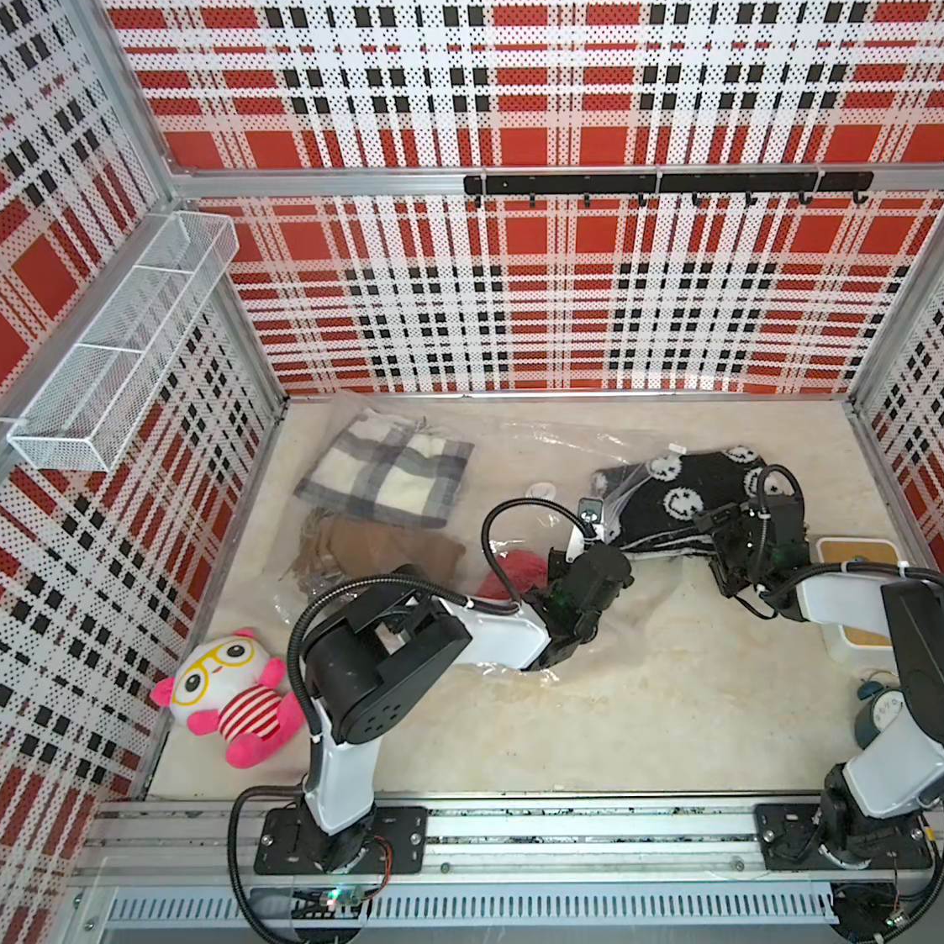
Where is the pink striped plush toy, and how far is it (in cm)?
(227, 687), 79.0 cm
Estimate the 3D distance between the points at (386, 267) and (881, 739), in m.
0.96
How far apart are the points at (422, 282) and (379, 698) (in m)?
0.78
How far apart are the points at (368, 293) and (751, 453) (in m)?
0.73
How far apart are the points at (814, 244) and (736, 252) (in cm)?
12.7
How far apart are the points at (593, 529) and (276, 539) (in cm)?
52.2
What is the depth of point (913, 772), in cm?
56.0
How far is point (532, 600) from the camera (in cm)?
72.2
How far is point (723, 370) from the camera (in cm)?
125.8
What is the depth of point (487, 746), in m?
0.83
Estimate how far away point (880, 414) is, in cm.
122.2
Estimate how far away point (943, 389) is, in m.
1.03
